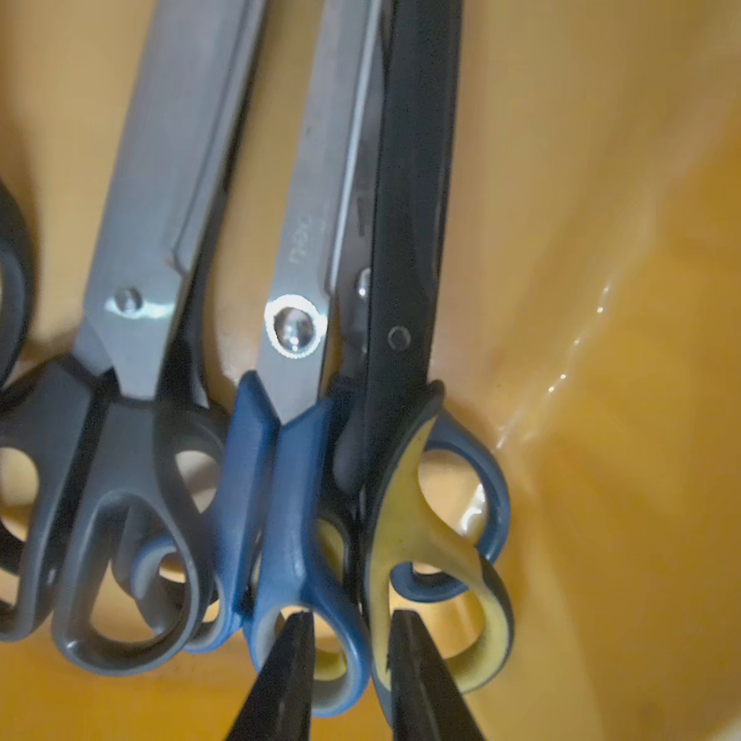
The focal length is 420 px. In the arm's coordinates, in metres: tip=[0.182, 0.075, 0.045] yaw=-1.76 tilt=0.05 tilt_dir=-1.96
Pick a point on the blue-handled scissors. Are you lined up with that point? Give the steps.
Blue-handled scissors: at (289, 488)
Spot straight below the gripper: (359, 607)
Error right in the picture ≈ -0.015 m
Error up in the picture ≈ 0.030 m
Picture right, in the arm's axes = (cos(yaw), sin(yaw)) = (cos(-1.76), sin(-1.76)) = (-0.188, -0.982)
Picture up, in the arm's axes = (-sin(yaw), cos(yaw)) = (0.982, -0.188)
Move = error right * picture right + error up * picture up = -0.015 * (-0.188, -0.982) + 0.030 * (0.982, -0.188) = (0.032, 0.009) m
New position = tip + move = (0.182, 0.075) + (0.032, 0.009) = (0.214, 0.084) m
Length of the move = sqrt(0.032^2 + 0.009^2) = 0.033 m
Lined up (within 0.02 m)? 0.033 >= 0.02, so no
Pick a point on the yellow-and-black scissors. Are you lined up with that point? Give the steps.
Yellow-and-black scissors: at (419, 512)
Spot straight below the gripper: (359, 607)
Error right in the picture ≈ 0.013 m
Error up in the picture ≈ 0.020 m
Picture right, in the arm's axes = (cos(yaw), sin(yaw)) = (cos(-1.76), sin(-1.76)) = (-0.188, -0.982)
Picture up, in the arm's axes = (-sin(yaw), cos(yaw)) = (0.982, -0.188)
Move = error right * picture right + error up * picture up = 0.013 * (-0.188, -0.982) + 0.020 * (0.982, -0.188) = (0.017, -0.017) m
New position = tip + move = (0.182, 0.075) + (0.017, -0.017) = (0.199, 0.058) m
Length of the move = sqrt(0.017^2 + (-0.017)^2) = 0.024 m
Lined up (within 0.02 m)? 0.024 >= 0.02, so no
